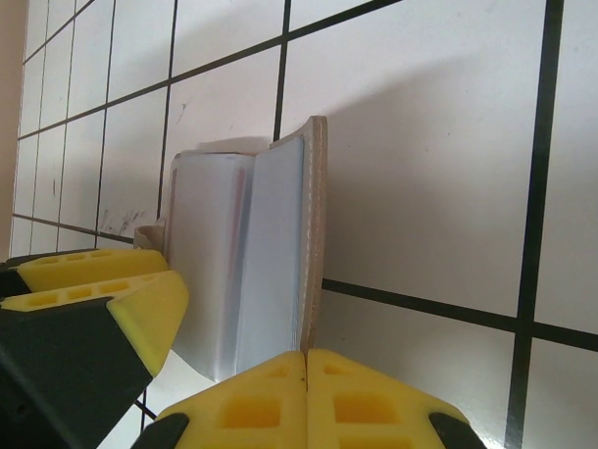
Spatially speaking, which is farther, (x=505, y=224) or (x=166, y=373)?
(x=166, y=373)

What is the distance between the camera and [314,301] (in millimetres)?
99

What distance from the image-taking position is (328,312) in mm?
142

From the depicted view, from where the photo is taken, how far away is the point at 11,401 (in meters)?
0.124

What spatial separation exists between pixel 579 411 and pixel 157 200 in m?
0.220

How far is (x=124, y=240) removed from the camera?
26.7 centimetres

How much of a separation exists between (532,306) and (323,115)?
9.5 centimetres

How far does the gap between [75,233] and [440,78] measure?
0.326 m

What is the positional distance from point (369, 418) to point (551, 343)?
0.055 metres

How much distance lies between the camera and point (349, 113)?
0.140m

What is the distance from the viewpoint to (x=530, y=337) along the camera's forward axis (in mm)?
97

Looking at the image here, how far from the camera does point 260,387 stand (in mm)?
72

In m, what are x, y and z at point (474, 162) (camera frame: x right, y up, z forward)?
(0.050, 0.018, 0.109)

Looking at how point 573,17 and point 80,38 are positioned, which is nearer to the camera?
point 573,17

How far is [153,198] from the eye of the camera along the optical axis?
0.239 m

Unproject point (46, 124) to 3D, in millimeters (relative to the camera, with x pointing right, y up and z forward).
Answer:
(-276, 110, 420)

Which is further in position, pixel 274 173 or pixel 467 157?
pixel 274 173

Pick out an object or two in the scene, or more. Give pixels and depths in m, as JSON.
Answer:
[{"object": "tan cover", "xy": [317, 235], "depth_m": 0.102}]
